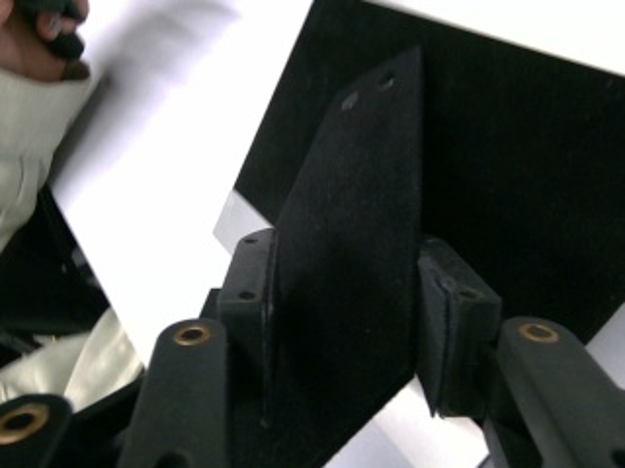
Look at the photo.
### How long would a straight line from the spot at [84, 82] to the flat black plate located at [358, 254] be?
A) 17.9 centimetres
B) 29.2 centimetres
B

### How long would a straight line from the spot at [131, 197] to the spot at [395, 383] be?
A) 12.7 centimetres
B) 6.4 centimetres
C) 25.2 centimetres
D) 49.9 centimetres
C

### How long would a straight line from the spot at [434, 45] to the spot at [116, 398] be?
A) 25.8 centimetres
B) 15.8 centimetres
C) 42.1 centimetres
B

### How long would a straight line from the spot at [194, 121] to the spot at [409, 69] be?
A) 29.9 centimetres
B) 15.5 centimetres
B

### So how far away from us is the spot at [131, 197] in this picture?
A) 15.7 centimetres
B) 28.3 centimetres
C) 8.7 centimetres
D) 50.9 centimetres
B

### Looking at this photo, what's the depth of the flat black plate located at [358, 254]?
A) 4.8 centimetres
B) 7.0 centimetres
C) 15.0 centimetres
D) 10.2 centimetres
D

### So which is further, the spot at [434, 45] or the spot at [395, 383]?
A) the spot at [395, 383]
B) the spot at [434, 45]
B

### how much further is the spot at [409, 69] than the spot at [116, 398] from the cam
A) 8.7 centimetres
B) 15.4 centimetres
A

